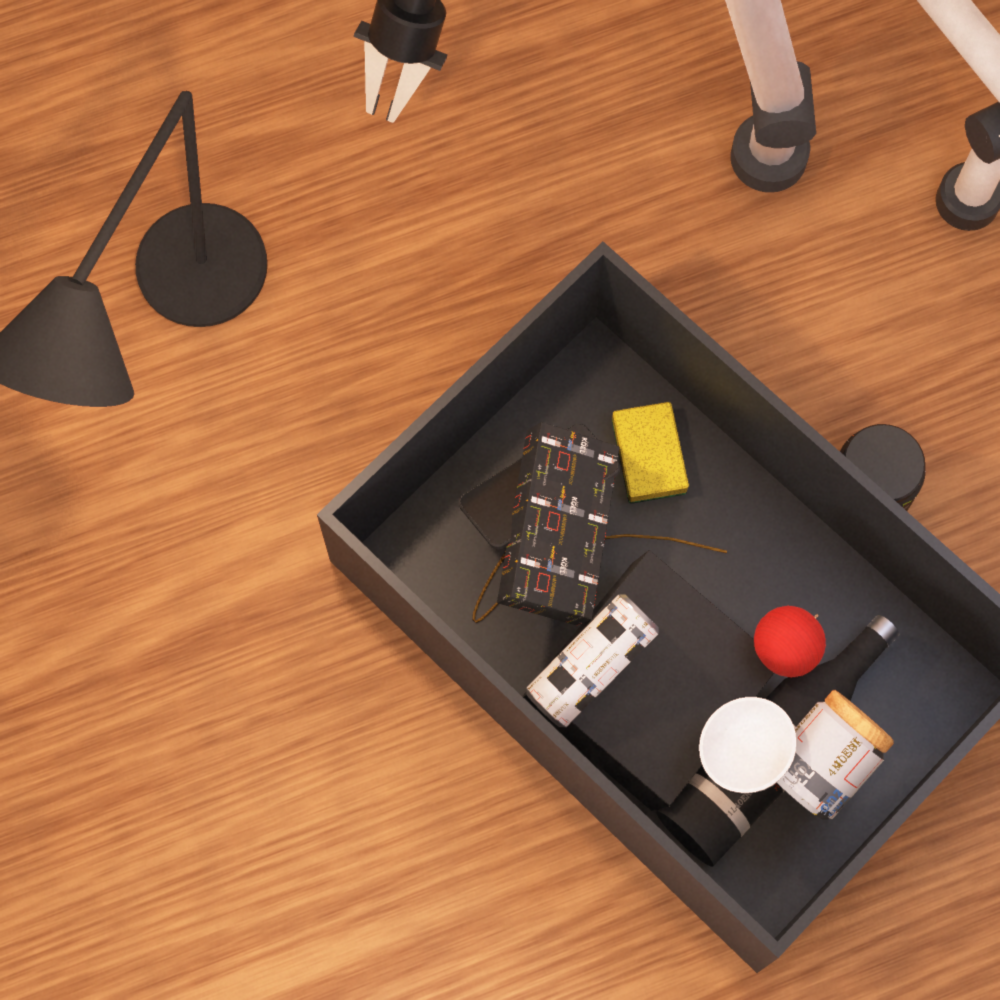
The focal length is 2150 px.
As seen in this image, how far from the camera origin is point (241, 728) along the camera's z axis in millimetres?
2181

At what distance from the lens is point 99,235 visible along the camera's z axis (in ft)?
6.434

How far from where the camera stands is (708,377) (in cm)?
218.2

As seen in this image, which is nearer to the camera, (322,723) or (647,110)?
(322,723)

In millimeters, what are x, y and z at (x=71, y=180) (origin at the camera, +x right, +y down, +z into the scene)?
(-470, -351, 2359)

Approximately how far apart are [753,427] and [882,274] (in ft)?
0.878

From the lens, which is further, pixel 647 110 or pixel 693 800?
pixel 647 110

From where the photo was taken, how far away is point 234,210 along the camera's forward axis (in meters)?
2.334

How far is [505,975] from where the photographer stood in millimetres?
2109

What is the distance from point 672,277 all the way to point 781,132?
0.658 feet

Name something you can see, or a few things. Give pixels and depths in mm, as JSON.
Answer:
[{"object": "box", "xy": [558, 525], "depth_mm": 2106}]

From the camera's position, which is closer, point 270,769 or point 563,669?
point 563,669

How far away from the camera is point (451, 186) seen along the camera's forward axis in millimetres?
2357

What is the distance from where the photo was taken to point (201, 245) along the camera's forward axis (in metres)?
2.281

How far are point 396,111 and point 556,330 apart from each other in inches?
11.00

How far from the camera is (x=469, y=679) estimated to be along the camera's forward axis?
211.0 cm

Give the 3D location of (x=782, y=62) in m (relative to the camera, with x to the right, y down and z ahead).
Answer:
(0.278, -0.431, 2.116)

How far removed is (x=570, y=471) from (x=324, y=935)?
1.701 feet
